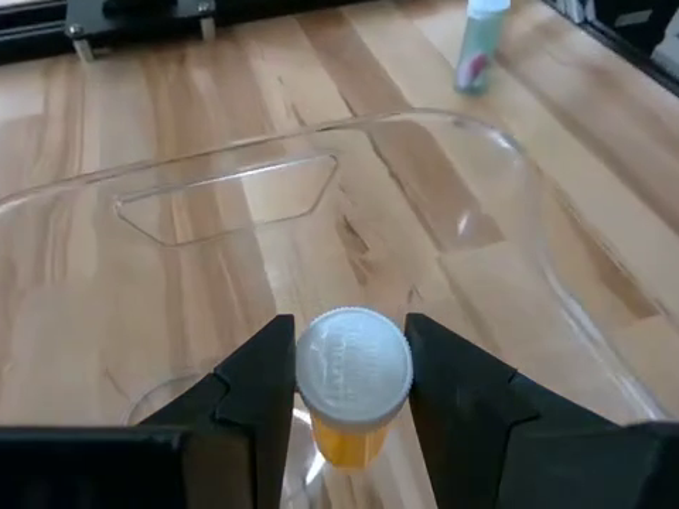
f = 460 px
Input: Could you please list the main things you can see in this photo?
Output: Two small bottles, a clear container, black gripper fingers, a wooden surface
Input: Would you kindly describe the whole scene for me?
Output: Two black gripper fingers hold a small orange bottle with a white lid above a clear plastic container. The container rests on a light wooden surface with a visible plank pattern. A small pale green bottle stands farther back, and there is some dark equipment along the edges.
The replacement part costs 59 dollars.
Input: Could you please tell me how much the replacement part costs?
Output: 59 dollars
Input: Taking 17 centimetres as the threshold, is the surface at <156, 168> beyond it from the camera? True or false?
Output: True
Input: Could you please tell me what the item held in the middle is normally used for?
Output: It is normally used to store small contents, with a lid to keep them closed in.
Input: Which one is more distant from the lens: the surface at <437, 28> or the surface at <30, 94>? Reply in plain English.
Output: The surface at <437, 28> lies farther out.
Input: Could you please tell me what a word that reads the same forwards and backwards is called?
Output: A palindrome
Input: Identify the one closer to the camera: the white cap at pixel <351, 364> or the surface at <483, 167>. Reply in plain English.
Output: Should be the white cap at pixel <351, 364>.
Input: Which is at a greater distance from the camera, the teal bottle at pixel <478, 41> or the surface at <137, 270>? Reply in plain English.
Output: the teal bottle at pixel <478, 41>
